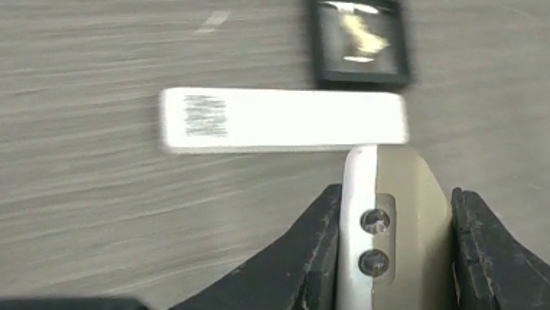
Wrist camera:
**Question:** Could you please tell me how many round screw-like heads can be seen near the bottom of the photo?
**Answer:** Two

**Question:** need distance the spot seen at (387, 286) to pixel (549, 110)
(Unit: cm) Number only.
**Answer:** 42.7

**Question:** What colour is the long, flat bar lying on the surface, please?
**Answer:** The long, flat bar is white.

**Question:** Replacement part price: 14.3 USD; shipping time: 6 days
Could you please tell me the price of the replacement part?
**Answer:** The replacement part costs 14.3 USD.

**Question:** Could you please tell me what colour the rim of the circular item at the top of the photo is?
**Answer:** It's squarish, not circular, and its rim is black.

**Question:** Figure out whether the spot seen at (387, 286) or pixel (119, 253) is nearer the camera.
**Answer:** spot seen at (387, 286)

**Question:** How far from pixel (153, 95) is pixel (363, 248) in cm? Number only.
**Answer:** 29.7

